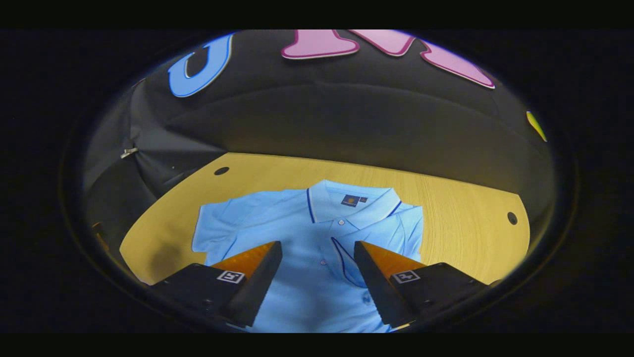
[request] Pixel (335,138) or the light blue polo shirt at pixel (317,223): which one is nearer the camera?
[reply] the light blue polo shirt at pixel (317,223)
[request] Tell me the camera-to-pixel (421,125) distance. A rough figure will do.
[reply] 20 cm
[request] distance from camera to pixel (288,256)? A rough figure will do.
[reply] 20 cm
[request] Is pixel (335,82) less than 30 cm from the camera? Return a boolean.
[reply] true
